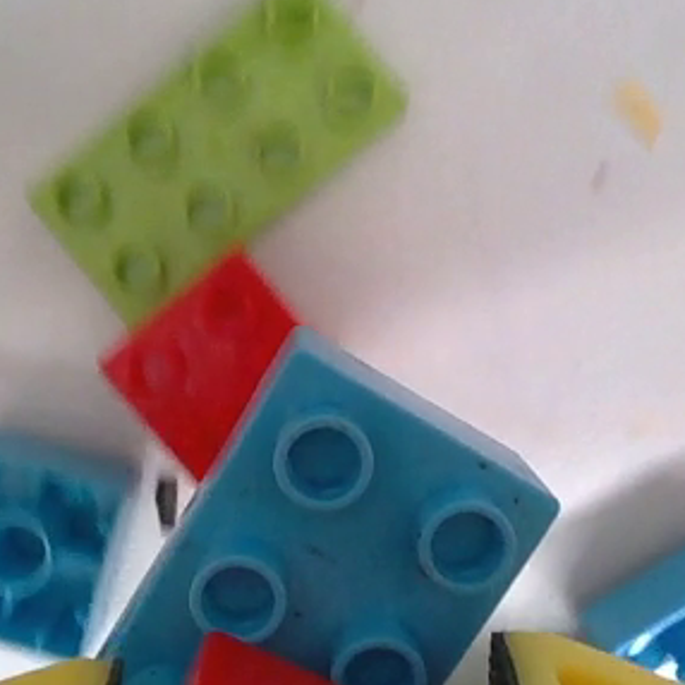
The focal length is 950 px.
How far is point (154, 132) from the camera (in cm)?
16.6
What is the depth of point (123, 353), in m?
0.158
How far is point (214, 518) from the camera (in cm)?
9.3
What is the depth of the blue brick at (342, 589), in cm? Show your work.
Physical span ≈ 3.1 cm
Endpoints: (195, 500), (459, 660)
Apparent span = √((459 - 195)² + (660 - 500)²) = 309 px
Depth = focal length × physical span / apparent span = 950 × 3.1 / 309 = 9.5 cm
